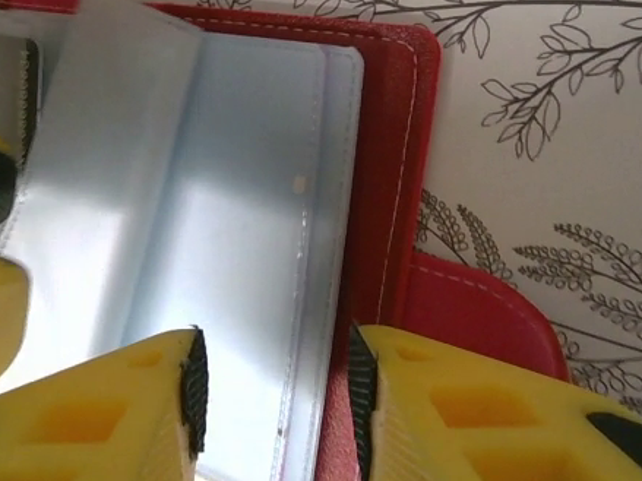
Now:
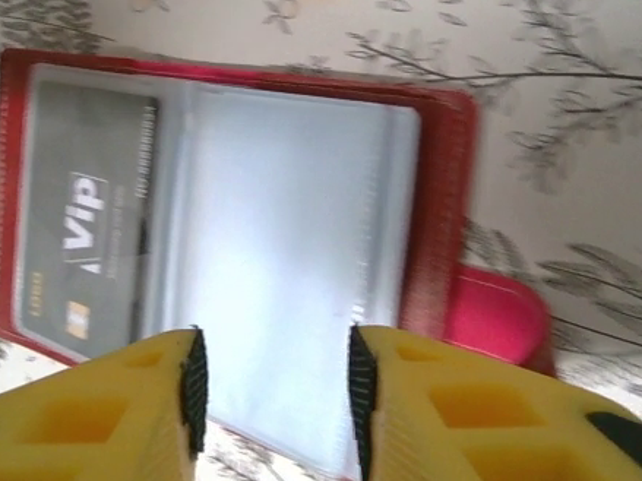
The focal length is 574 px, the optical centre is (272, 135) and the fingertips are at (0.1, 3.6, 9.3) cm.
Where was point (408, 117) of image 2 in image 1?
[350, 61]
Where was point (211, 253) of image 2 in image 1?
[114, 245]
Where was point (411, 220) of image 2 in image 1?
[352, 196]
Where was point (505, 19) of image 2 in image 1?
out of view
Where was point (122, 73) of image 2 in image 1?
out of view
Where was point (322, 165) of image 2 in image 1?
[240, 126]
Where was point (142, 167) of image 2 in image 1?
[20, 129]
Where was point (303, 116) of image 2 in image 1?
[216, 61]
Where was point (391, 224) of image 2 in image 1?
[328, 202]
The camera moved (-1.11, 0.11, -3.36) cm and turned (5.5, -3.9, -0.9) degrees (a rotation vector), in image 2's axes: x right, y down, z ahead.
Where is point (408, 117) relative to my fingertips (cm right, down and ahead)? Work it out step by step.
In image 1: (350, 61)
Lens distortion: small
Without the rotation = (350, 61) rotated by (-5.5, 3.9, 0.9) degrees = (390, 118)
Disparity in x = 390 − 408 = -18 px
Pixels from centre = 390 − 272 = 118 px
Depth = (focal length × move right − pixels from centre × move ahead) / disparity = (574 × (-1.11) − 118 × (-3.36)) / (-18) = (-637.14 − (-396.48)) / (-18) = -240.66 / (-18) = 13.4 cm
Right of the camera = (x − centre x) × depth / focal length = (408 − 272) × 13.4 / 574 = 3.2 cm
Down from the camera = (y − centre y) × depth / focal length = (117 − 135) × 13.4 / 574 = -0.4 cm
From the fingertips = (right, down, depth) − fingertips = (3.2, -0.4, 13.4) − (0.1, 3.6, 9.3) = (3.1, -4.0, 4.1) cm
Between the fingers? no
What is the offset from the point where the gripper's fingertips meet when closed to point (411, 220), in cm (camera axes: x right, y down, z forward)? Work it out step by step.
In image 1: (352, 196)
Lens distortion: small
Without the rotation = (352, 196) rotated by (-5.5, 3.9, 0.9) degrees = (392, 255)
Disparity in y = 255 − 220 = 35 px
Pixels from centre = 255 − 135 = 120 px
Depth = (focal length × move down − pixels from centre × move ahead) / disparity = (574 × 0.11 − 120 × (-3.36)) / 35 = (63.14 − (-403.2)) / 35 = 466.34 / 35 = 13.3 cm
Right of the camera = (x − centre x) × depth / focal length = (411 − 272) × 13.3 / 574 = 3.2 cm
Down from the camera = (y − centre y) × depth / focal length = (220 − 135) × 13.3 / 574 = 2.0 cm
From the fingertips = (right, down, depth) − fingertips = (3.2, 2.0, 13.3) − (0.1, 3.6, 9.3) = (3.1, -1.6, 4.0) cm
Between the fingers? no
